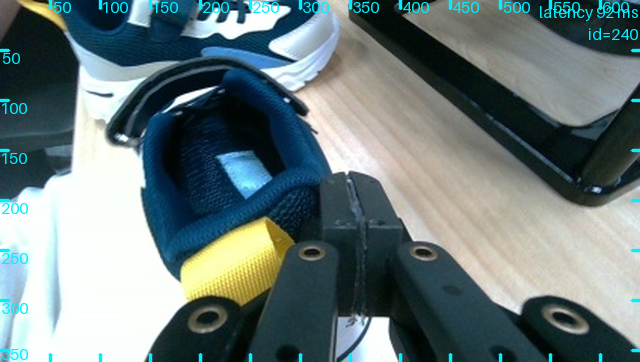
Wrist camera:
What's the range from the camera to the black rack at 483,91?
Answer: Roughly 8.5 in from the viewpoint.
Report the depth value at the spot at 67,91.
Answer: It's 14.8 in away.
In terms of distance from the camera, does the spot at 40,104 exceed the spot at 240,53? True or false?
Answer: true
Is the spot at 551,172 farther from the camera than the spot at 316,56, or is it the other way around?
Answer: The spot at 316,56 is the more distant one.
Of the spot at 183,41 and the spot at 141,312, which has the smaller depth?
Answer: The nearer one is the spot at 141,312.
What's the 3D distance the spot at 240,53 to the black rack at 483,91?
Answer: About 6.9 in.
